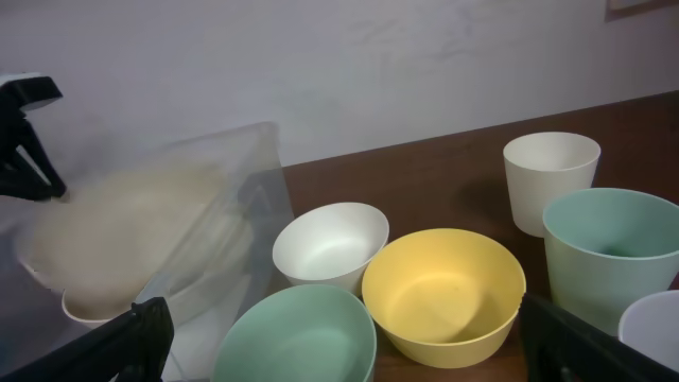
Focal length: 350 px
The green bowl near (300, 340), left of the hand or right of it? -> left
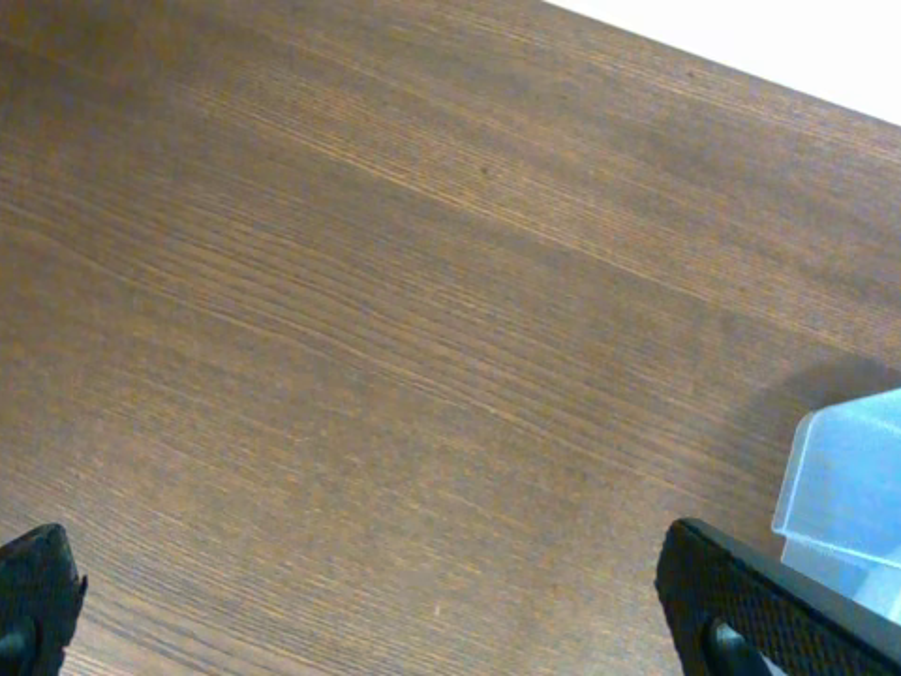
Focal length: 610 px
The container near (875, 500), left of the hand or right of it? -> right
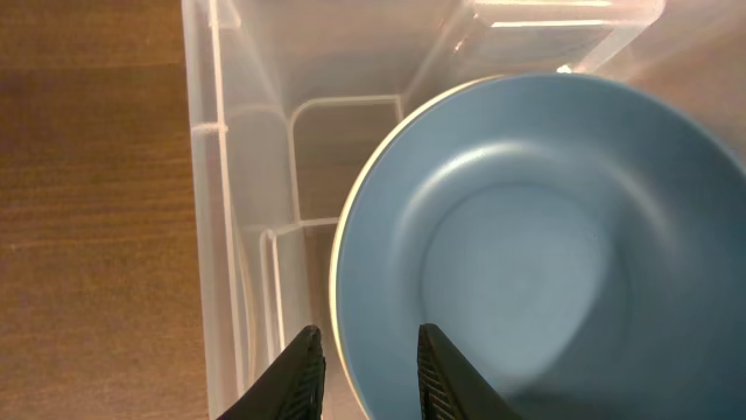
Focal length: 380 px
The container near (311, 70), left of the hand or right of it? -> left
